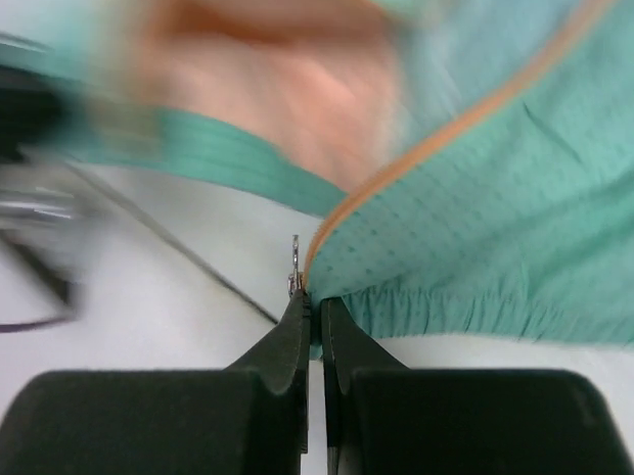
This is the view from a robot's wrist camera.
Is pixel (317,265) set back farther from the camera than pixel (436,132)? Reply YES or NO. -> NO
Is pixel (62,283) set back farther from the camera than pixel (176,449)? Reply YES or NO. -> YES
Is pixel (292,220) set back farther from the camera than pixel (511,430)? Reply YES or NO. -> YES
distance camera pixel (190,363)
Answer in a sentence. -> The distance between the lens and pixel (190,363) is 303 millimetres.
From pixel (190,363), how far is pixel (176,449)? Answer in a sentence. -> As the crow flies, pixel (190,363) to pixel (176,449) is 293 millimetres.
